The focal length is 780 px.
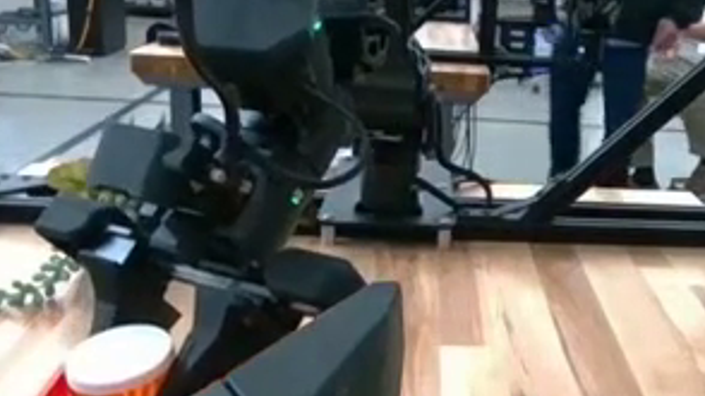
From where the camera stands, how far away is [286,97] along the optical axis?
1.291 feet

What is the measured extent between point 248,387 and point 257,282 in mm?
311

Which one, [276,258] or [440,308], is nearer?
[276,258]

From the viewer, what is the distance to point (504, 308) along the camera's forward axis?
607 mm

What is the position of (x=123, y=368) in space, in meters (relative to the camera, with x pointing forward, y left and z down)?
(0.373, 0.099, 0.076)

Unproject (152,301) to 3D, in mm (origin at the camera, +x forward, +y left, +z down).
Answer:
(429, 100, 53)

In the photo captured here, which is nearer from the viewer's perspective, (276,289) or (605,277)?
(276,289)

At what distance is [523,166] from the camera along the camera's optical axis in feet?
10.105

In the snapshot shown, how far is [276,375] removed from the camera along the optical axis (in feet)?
0.262

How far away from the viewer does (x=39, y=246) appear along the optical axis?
727 millimetres

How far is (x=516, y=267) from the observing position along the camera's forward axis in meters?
0.686

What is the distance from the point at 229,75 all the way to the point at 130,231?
4.14 inches

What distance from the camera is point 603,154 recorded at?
30.22 inches

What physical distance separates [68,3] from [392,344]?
17.344 ft

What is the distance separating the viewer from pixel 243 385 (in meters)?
0.078

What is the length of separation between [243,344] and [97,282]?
83 mm

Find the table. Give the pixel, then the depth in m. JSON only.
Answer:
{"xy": [545, 392], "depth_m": 0.491}

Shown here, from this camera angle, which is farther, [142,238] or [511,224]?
[511,224]
